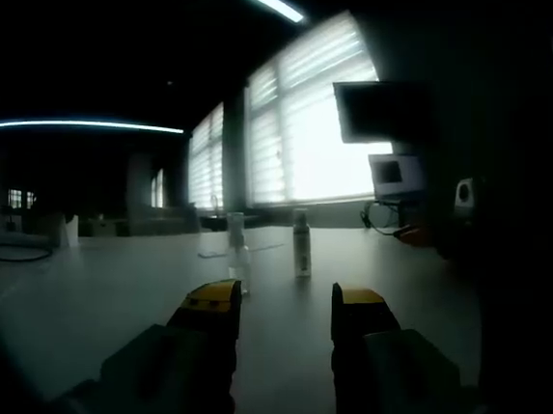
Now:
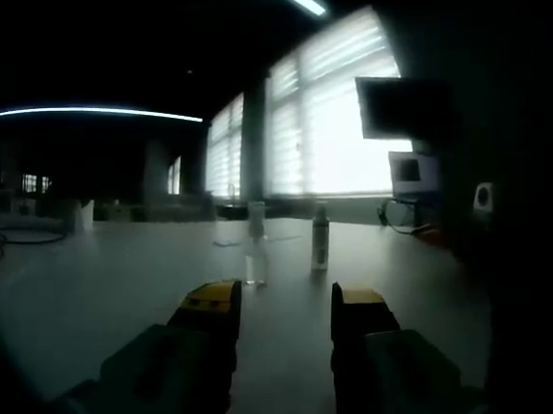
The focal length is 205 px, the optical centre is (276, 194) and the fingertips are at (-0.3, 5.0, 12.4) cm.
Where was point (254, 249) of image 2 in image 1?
[236, 259]
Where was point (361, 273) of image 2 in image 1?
[346, 277]
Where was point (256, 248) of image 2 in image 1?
[237, 258]
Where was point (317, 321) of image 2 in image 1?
[303, 327]
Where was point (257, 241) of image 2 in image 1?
[238, 251]
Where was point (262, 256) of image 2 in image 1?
[244, 266]
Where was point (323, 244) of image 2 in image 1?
[305, 251]
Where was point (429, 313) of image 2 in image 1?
[419, 313]
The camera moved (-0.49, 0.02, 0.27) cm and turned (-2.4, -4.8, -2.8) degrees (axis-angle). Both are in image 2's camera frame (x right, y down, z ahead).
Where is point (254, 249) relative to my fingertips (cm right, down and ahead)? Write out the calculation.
In image 1: (236, 259)
Lens distortion: small
With the camera's turn undone = (236, 259) rotated by (2.4, 4.8, 2.8) degrees = (251, 247)
Disparity in x = 251 - 254 = -3 px, too small to triangulate
Depth by eye ≈ 28.1 cm
Right of the camera ≈ -3.1 cm
Down from the camera ≈ 7.7 cm
From the fingertips = (right, down, depth) - fingertips = (-3.1, 7.7, 28.1) - (-0.3, 5.0, 12.4) = (-2.8, 2.7, 15.7) cm
Is that point where the fingertips would close? no
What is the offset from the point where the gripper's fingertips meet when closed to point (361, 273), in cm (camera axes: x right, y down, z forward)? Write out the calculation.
In image 1: (346, 277)
Lens distortion: too large to triangulate
Depth by eye ≈ 30.3 cm
Right of the camera ≈ 14.1 cm
Down from the camera ≈ 13.2 cm
From the fingertips = (right, down, depth) - fingertips = (14.1, 13.2, 30.3) - (-0.3, 5.0, 12.4) = (14.4, 8.2, 17.9) cm
Is that point where the fingertips would close? no
